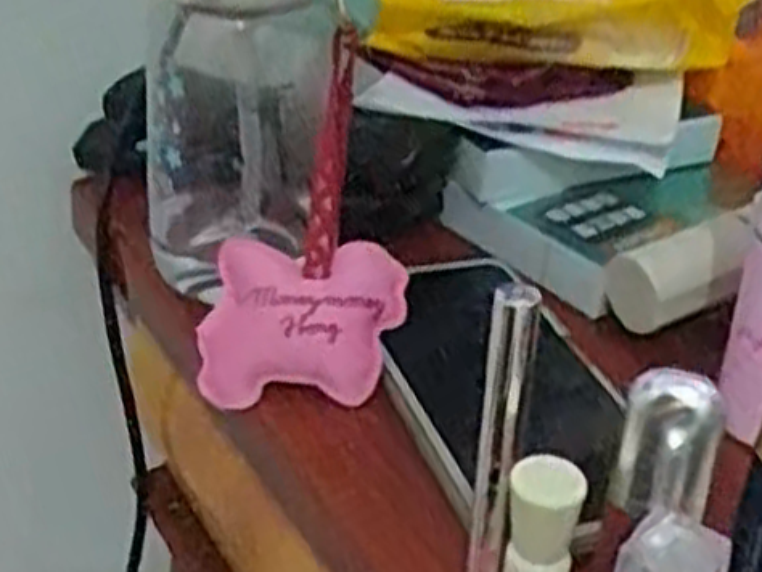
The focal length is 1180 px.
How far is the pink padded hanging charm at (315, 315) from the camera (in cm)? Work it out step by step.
Edge pixels: (199, 325), (402, 323)
Real size ≈ 7.7 cm
Size in the image = sqrt((402 - 199)^2 + (325 - 323)^2) = 203 px
Depth = focal length * real size / size in the image = 1180 * 7.7 / 203 = 44.8 cm
